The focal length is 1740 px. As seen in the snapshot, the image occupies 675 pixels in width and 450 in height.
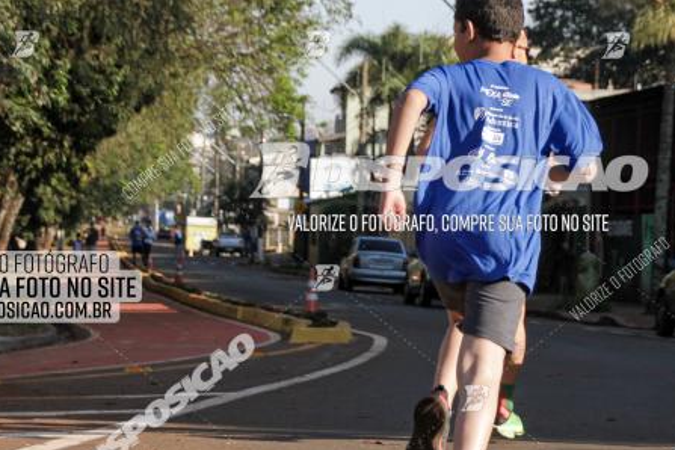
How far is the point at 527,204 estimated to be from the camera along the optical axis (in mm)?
5979

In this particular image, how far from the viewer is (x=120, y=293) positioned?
3298cm

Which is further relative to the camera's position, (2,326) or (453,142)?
(2,326)

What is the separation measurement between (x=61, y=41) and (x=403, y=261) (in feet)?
57.3

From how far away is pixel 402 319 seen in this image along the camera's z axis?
2860 cm

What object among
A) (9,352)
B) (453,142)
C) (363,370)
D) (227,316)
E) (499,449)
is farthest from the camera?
(227,316)

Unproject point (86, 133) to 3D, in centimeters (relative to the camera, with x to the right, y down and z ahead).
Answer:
(-474, -173, 3333)

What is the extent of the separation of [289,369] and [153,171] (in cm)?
1368

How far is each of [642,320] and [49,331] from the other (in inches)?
489

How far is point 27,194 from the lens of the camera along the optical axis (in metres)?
39.5

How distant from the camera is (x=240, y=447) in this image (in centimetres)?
941

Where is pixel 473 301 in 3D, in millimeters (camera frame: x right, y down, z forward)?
(462, 260, 5900)

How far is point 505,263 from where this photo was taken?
5.87 m

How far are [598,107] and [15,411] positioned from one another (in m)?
38.1

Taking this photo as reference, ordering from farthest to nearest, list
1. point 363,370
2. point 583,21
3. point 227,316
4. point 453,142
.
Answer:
point 583,21 → point 227,316 → point 363,370 → point 453,142

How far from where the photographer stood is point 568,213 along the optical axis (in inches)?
1725

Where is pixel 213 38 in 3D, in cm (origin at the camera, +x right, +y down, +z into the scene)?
(-212, -320, 2996)

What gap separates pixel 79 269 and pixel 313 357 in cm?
1440

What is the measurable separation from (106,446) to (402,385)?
5.12 metres

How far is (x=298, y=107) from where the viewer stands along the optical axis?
112ft

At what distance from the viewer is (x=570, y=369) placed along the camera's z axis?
15782mm

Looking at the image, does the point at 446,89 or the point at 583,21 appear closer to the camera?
the point at 446,89
